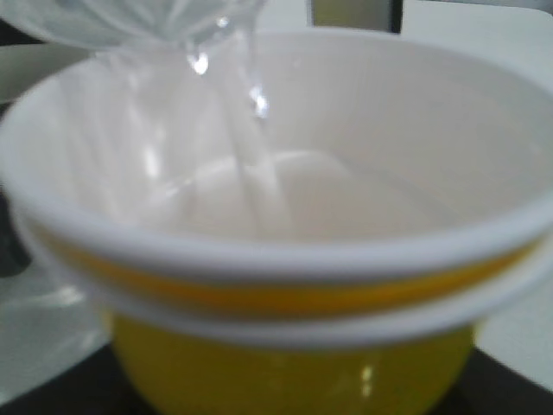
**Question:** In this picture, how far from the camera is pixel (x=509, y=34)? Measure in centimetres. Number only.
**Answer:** 43.7

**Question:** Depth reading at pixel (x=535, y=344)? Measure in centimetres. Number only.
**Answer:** 17.4

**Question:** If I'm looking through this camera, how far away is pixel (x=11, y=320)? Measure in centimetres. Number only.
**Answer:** 18.6

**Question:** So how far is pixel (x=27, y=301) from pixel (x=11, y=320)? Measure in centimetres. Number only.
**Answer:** 1.0

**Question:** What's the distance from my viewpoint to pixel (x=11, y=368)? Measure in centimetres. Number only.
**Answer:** 16.9

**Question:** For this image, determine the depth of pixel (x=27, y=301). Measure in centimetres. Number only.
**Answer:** 19.3

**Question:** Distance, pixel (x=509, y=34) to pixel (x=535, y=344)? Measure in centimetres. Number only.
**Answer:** 36.9

